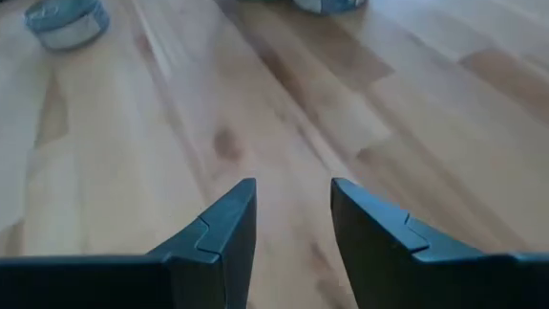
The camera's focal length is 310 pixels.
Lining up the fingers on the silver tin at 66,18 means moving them 23.3 cm left and 5.9 cm up.
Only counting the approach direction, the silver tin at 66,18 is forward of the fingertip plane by 26.5 cm.
